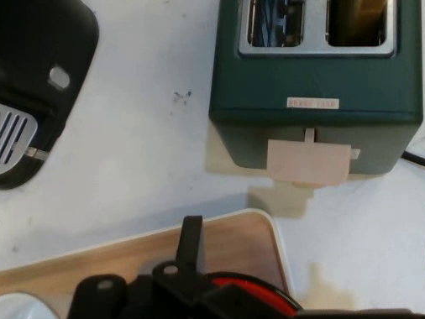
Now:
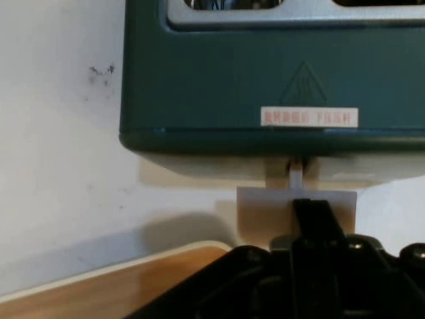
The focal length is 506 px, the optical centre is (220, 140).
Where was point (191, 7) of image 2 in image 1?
[251, 45]
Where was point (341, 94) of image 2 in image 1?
[330, 91]
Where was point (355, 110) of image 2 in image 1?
[337, 99]
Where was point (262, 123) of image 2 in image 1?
[287, 106]
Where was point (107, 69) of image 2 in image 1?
[186, 93]
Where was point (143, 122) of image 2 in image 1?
[222, 104]
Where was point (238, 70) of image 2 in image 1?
[275, 78]
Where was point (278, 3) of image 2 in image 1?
[299, 44]
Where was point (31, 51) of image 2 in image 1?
[135, 81]
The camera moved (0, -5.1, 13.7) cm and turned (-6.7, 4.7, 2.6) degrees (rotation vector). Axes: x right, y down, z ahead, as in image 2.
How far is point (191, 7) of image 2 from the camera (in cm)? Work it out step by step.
Match in image 1: (251, 45)
Lens distortion: small
Corrected for the turn = (251, 45) rotated by (6.7, -4.7, -2.6) degrees = (204, -18)
Parallax in y = -18 - 7 = -25 px
Pixels from centre = -18 - 140 = -158 px
Depth = (focal length * move down - pixels from centre * move ahead) / parallax = (506 * (-5.1) - (-158) * 13.7) / (-25) = (-2580.6 - (-2164.6)) / (-25) = -416 / (-25) = 16.6 cm
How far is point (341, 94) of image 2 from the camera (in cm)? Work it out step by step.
Match in image 1: (330, 91)
Lens distortion: small
Corrected for the turn = (330, 91) rotated by (6.7, -4.7, -2.6) degrees = (285, 27)
Parallax in y = 27 - 94 = -67 px
Pixels from centre = 27 - 140 = -113 px
Depth = (focal length * move down - pixels from centre * move ahead) / parallax = (506 * (-5.1) - (-113) * 13.7) / (-67) = (-2580.6 - (-1548.1)) / (-67) = -1032.5 / (-67) = 15.4 cm
